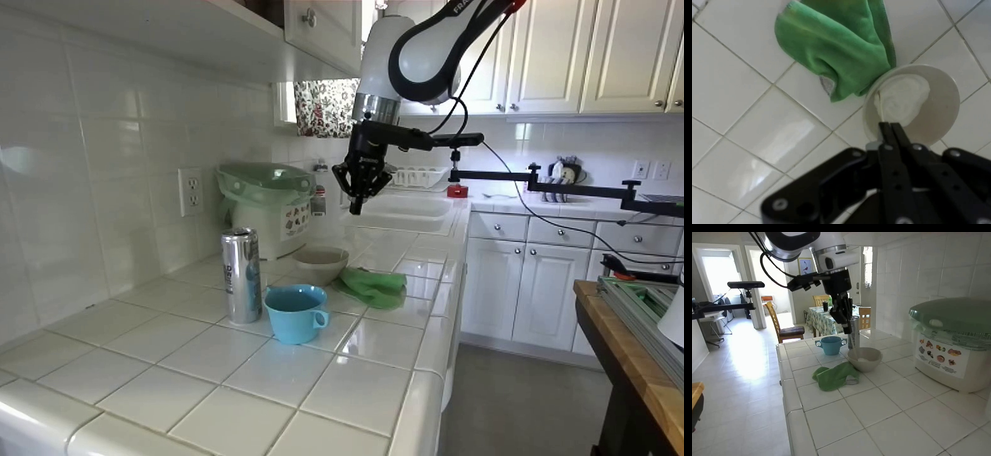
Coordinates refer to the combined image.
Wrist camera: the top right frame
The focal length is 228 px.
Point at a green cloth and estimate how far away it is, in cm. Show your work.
Pixel: (839, 46)
Edge pixels: (790, 56), (890, 35)
Span in pixels = √((890 - 790)² + (56 - 35)²) = 102 px
True span ≈ 12.8 cm
Distance = focal length × true span / span in pixels = 228 × 12.8 / 102 = 28.6 cm
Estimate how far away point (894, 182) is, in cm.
9.1
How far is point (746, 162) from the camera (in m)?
0.361
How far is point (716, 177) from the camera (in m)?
0.367
